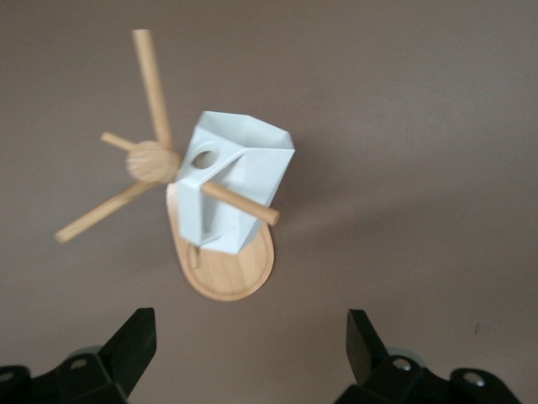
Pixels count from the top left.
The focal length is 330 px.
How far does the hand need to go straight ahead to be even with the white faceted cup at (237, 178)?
roughly 63 mm
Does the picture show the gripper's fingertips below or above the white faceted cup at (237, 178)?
below
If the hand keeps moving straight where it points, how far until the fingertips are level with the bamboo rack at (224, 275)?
roughly 313 mm
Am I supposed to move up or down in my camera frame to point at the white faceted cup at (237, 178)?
up
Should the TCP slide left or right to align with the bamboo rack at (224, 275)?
left
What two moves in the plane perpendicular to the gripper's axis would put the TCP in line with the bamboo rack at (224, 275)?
left by 60 mm; down by 69 mm
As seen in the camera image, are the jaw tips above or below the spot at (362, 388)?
above
